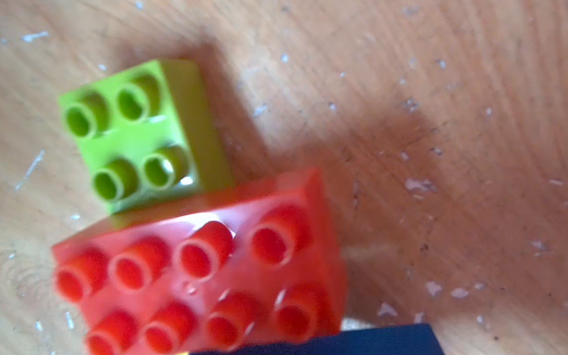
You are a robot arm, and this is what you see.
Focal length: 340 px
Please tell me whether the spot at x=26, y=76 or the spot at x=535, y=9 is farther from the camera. The spot at x=26, y=76, by depth.
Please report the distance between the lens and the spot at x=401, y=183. About 9.7 centimetres from the camera.
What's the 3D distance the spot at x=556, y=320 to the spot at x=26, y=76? That's roughly 18.3 centimetres.
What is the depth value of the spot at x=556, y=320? About 9.4 centimetres.
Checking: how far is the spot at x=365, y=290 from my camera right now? Maybe 10.8 centimetres.
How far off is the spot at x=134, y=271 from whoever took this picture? Depth: 8.0 centimetres.
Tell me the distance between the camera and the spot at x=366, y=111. I'd estimate 9.5 centimetres.
